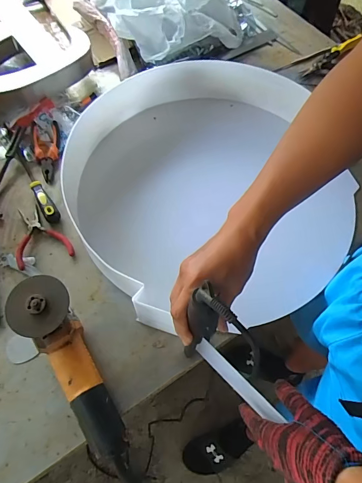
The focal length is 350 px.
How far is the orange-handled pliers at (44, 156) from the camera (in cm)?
76.7
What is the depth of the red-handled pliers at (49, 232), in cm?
67.1
